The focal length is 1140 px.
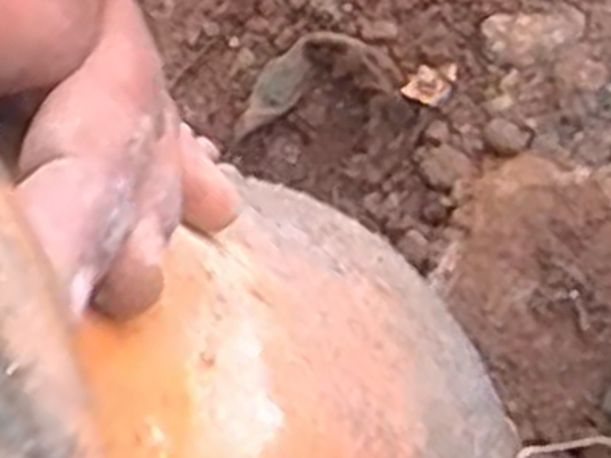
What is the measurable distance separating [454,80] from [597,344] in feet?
0.481

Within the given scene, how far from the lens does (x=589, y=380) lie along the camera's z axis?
18.83 inches

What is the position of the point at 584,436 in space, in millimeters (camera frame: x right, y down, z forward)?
(115, 86, 474)

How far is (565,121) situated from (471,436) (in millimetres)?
285

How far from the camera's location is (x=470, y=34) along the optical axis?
546mm

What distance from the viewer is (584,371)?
0.479m

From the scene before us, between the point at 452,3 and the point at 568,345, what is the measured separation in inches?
7.01

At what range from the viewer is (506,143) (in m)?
0.541

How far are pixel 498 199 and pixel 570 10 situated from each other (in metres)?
0.112

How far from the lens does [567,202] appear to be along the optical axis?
493 millimetres

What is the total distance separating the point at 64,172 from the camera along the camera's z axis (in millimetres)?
159

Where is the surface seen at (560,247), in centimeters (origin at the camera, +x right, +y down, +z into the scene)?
(11.0, 0.8, 48.9)

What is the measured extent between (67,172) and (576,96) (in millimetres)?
409

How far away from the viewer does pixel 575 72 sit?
0.535 meters

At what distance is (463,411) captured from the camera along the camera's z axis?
27.9 centimetres

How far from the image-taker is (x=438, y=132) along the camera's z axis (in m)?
0.545

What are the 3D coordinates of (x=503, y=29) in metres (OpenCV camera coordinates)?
(0.094, -0.095, 0.539)

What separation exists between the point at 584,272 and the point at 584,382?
4.6 cm
